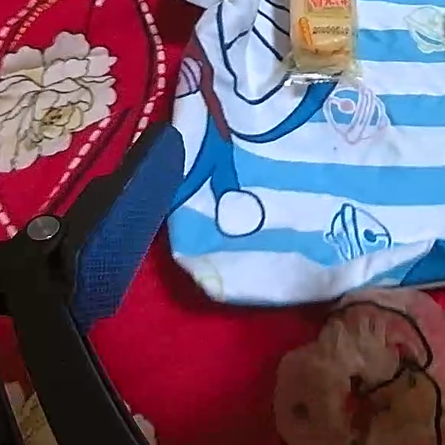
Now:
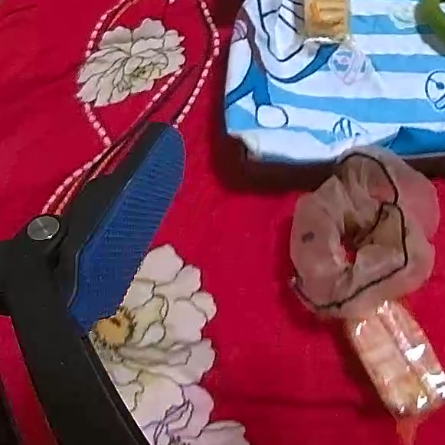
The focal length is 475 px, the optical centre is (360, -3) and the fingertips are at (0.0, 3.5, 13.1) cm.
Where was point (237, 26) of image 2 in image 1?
[186, 64]
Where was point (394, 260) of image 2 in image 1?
[424, 442]
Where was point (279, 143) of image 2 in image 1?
[252, 279]
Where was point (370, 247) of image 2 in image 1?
[388, 417]
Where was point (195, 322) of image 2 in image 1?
out of view
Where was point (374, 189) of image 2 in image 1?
[394, 337]
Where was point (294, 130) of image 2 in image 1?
[274, 243]
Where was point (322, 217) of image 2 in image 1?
[318, 375]
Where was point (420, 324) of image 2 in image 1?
out of view
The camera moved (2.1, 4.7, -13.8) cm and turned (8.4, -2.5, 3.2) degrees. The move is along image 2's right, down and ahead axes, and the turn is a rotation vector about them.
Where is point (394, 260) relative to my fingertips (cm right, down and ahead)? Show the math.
Match in image 1: (424, 442)
Lens distortion: too large to triangulate
Estimated depth ≈ 23.6 cm
Right of the camera ≈ 1.9 cm
Down from the camera ≈ 14.7 cm
From the fingertips = (right, down, depth) - fingertips = (1.9, 14.7, 23.6) - (0.0, 3.5, 13.1) = (1.9, 11.2, 10.5) cm
Between the fingers? no
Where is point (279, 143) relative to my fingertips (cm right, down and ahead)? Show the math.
Match in image 1: (252, 279)
Lens distortion: too large to triangulate
Estimated depth ≈ 28.6 cm
Right of the camera ≈ -5.1 cm
Down from the camera ≈ 9.2 cm
From the fingertips = (right, down, depth) - fingertips = (-5.1, 9.2, 28.6) - (0.0, 3.5, 13.1) = (-5.1, 5.7, 15.5) cm
Between the fingers? no
